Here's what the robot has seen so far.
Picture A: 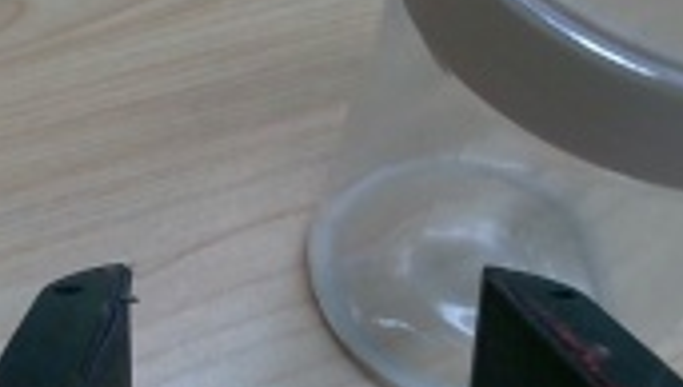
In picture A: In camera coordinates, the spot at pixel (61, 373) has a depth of 7.4 centimeters.
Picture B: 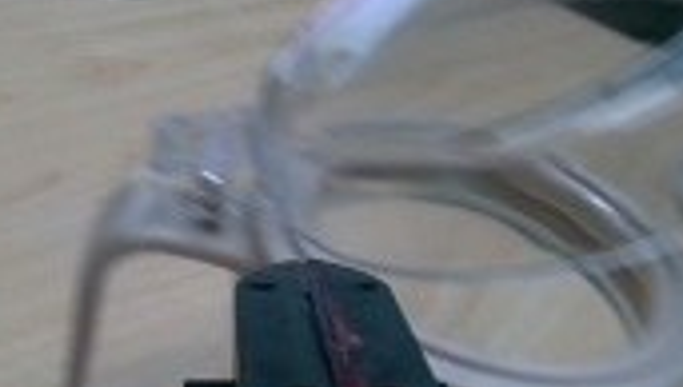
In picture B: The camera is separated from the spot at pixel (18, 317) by 23.6 centimeters.
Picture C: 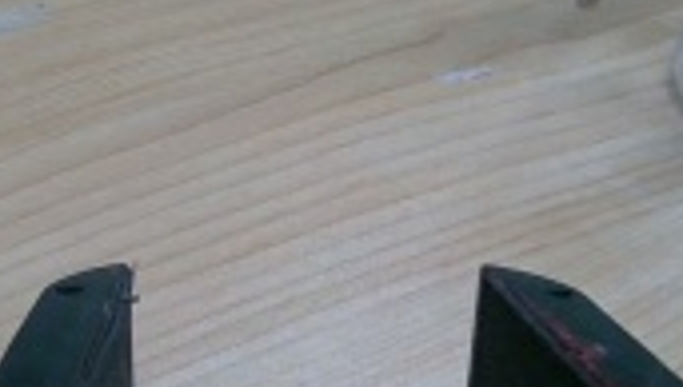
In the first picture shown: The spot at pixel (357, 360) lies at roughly 18.8 centimeters from the camera.
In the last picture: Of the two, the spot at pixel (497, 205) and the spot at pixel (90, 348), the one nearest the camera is the spot at pixel (90, 348).
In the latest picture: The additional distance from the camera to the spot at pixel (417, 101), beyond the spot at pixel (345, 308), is 6.0 centimeters.
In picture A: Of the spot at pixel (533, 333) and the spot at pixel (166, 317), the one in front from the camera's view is the spot at pixel (533, 333).
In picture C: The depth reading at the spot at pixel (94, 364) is 7.6 centimeters.
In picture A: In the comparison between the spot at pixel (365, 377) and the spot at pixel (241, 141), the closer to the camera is the spot at pixel (365, 377).
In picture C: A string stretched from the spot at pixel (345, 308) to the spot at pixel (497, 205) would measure 5.1 centimeters.
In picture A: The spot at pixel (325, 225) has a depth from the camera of 20.7 centimeters.
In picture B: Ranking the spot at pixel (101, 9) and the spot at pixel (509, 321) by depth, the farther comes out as the spot at pixel (101, 9).
